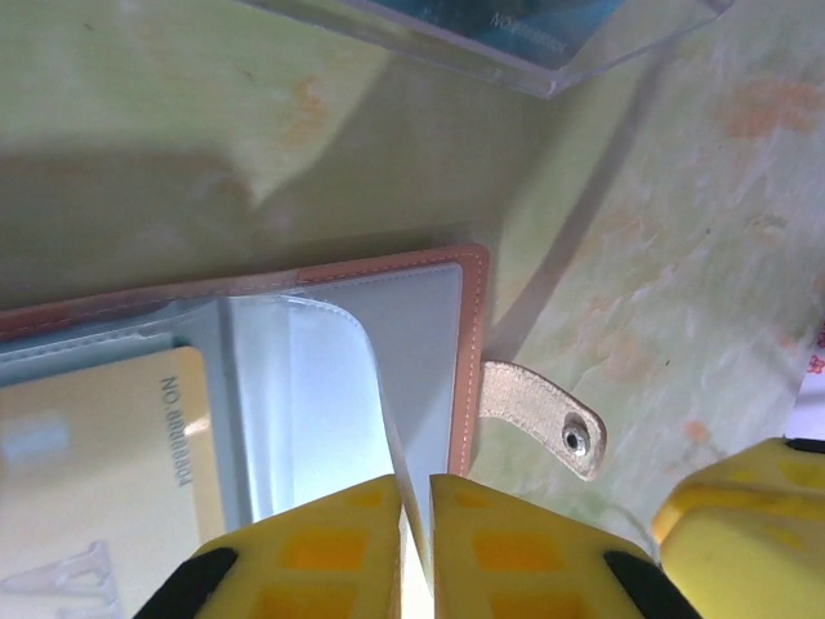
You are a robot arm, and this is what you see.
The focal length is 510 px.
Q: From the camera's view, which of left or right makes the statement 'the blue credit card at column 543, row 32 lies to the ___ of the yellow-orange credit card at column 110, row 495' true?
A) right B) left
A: A
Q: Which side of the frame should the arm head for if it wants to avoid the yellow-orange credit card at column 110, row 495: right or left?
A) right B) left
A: A
